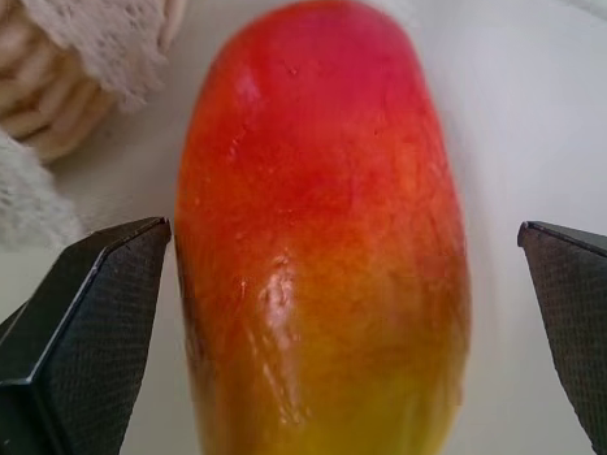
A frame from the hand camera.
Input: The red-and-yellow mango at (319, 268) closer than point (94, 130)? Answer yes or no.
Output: Yes
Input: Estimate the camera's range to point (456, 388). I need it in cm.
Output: Approx. 9.0 centimeters
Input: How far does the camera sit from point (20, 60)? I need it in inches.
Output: Approx. 3.8 inches
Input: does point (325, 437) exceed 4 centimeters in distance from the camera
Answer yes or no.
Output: Yes
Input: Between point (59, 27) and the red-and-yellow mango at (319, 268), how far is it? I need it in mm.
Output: Approx. 72 millimeters
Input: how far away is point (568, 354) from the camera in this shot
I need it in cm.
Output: Approx. 8.3 centimeters
